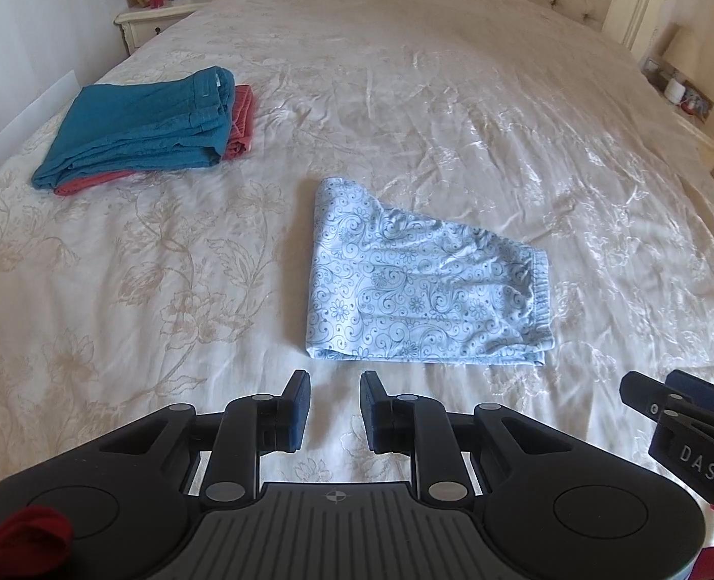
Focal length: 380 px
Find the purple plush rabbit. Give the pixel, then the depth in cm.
purple plush rabbit not found
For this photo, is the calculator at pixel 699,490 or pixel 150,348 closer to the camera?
calculator not found
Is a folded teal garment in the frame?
yes
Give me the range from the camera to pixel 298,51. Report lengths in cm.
68.5cm
